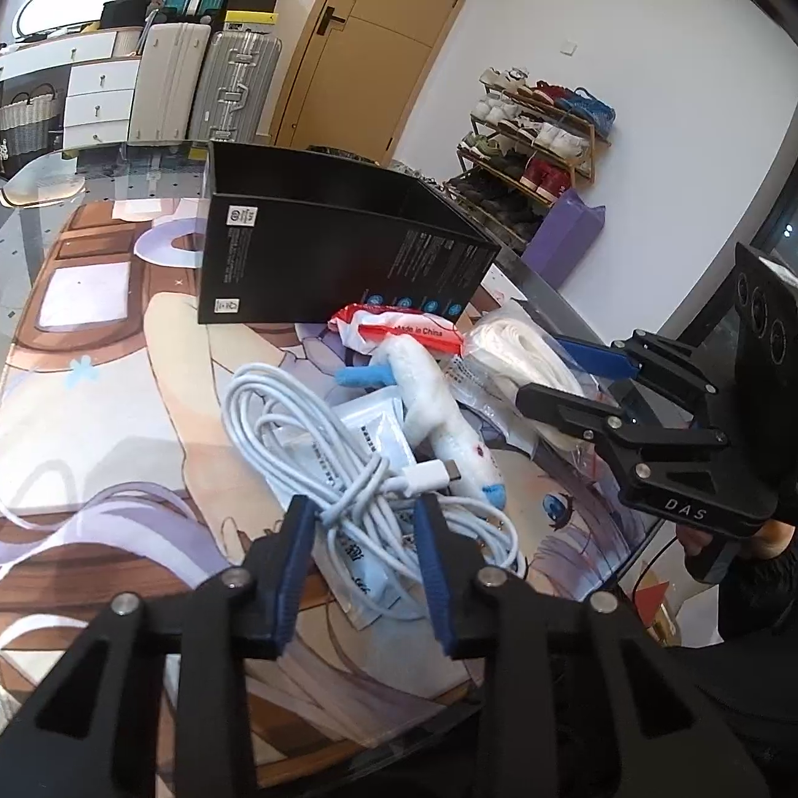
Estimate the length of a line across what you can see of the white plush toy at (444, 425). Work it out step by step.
True span ≈ 8.0 cm
Edges: (372, 355), (503, 483)
Apparent span = √((503 − 372)² + (483 − 355)²) = 183 px
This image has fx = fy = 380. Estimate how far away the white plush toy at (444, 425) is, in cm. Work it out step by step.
Depth = focal length × true span ÷ apparent span = 380 × 8.0 ÷ 183 = 16.6 cm
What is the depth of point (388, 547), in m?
0.12
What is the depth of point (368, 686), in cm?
10.5
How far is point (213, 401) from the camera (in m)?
0.16
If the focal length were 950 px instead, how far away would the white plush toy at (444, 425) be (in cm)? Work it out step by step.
Depth = focal length × true span ÷ apparent span = 950 × 8.0 ÷ 183 = 41.5 cm
